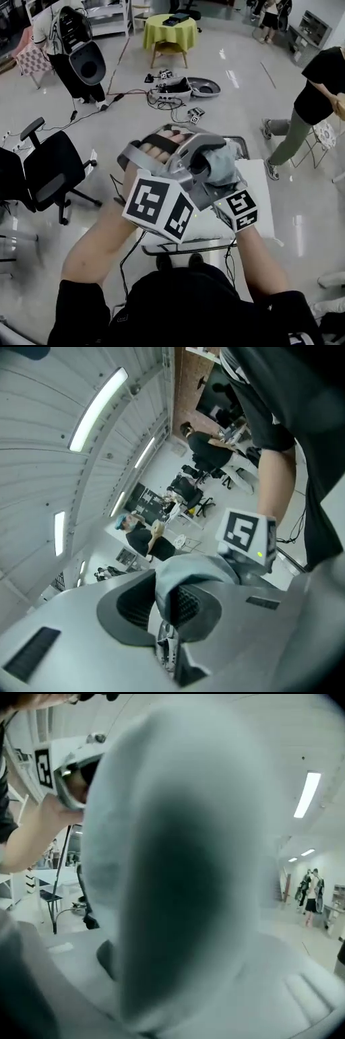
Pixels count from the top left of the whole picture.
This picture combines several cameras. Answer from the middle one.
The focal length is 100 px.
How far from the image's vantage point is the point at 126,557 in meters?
3.765

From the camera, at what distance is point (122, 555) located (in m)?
3.730

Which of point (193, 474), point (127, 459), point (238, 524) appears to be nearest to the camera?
point (238, 524)

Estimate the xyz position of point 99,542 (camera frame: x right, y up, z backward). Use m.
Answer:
(-3.067, -1.007, -3.576)

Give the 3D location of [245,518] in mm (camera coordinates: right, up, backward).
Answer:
(107, 1, -136)

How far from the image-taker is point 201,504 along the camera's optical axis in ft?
9.218

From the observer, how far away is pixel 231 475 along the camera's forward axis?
5.133 ft

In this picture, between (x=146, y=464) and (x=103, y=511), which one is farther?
(x=146, y=464)

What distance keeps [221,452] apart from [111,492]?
3.743 metres

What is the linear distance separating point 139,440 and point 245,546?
13.196 feet

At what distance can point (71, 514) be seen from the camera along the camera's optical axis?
1.780 metres

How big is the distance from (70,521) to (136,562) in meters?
2.705

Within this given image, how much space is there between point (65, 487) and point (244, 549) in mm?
2457

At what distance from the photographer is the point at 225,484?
2.568 metres

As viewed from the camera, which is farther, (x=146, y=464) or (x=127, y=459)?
(x=146, y=464)

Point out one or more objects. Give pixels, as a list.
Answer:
- cloth (181,574)

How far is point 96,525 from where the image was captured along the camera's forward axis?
3337mm

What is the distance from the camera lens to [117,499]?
343.5 centimetres
